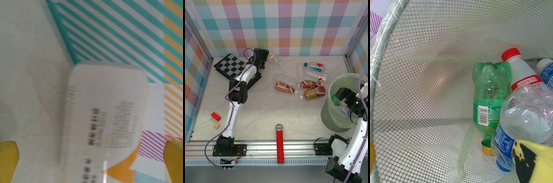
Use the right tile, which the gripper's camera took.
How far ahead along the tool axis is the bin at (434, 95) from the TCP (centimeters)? Around 11.5 centimeters.
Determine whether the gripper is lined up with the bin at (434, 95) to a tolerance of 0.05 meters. Yep.
